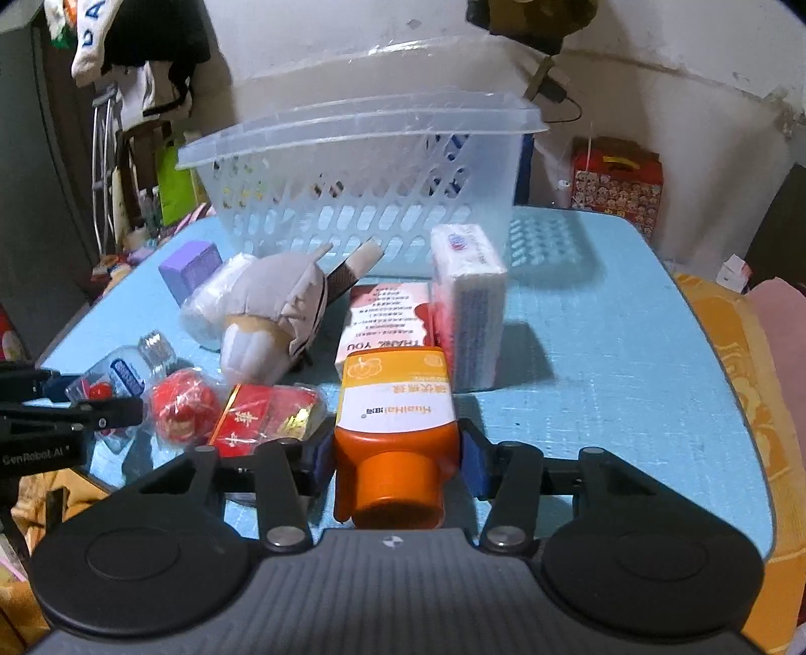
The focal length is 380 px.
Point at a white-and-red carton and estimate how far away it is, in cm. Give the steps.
Position in the image: (384, 312)
Edges: (344, 326), (425, 326)
Size in pixels = 425 - 344 = 81 px
Real size ~ 4.4 cm
Depth = focal length * real size / size in pixels = 380 * 4.4 / 81 = 20.6 cm
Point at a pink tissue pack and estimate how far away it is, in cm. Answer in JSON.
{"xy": [469, 302], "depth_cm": 15.9}
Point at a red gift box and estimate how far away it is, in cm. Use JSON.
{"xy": [618, 182], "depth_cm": 80.1}
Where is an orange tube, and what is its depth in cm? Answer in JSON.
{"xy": [395, 419], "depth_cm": 12.9}
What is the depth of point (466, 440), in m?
0.12
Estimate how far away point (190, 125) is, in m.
1.05
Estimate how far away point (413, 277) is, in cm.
28.7
